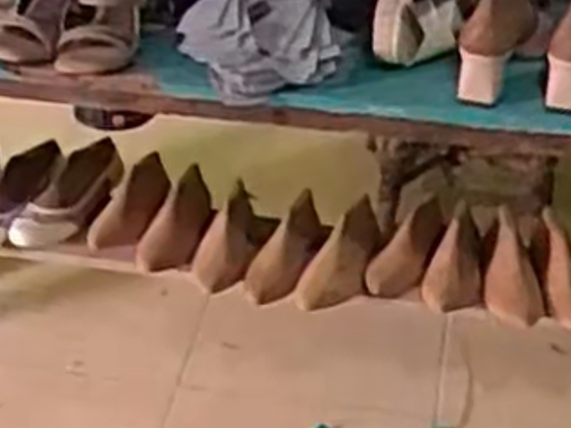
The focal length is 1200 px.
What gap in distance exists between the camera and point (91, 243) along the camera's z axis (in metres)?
1.70

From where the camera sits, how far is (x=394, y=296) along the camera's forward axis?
166.6 cm

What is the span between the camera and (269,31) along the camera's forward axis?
1.41 m

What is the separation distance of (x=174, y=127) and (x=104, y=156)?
269 millimetres

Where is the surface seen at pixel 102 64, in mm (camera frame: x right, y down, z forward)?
(-215, -175, 1420)

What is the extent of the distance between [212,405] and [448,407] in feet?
1.13

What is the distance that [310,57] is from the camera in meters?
1.39

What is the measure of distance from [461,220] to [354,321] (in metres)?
0.22

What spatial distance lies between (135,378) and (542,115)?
0.81 m

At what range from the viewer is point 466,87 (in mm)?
1355

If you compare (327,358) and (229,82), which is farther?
(327,358)

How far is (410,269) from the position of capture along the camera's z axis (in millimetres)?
1625

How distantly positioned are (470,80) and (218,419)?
675 mm

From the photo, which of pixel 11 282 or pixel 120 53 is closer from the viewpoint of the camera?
pixel 120 53

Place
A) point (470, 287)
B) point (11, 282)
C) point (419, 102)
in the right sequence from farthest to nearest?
1. point (11, 282)
2. point (470, 287)
3. point (419, 102)

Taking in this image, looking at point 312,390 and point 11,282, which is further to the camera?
point 11,282

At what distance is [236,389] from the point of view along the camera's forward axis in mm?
1799

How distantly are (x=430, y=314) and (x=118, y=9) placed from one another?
0.61 meters

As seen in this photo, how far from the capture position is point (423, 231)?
66.51 inches

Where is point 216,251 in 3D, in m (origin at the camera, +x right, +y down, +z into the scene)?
(-0.099, 0.054, 1.744)

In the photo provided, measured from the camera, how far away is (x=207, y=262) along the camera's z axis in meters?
1.73

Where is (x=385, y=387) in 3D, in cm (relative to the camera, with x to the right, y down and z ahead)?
(14.6, 25.3, 175.8)

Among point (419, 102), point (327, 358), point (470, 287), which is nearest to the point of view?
point (419, 102)
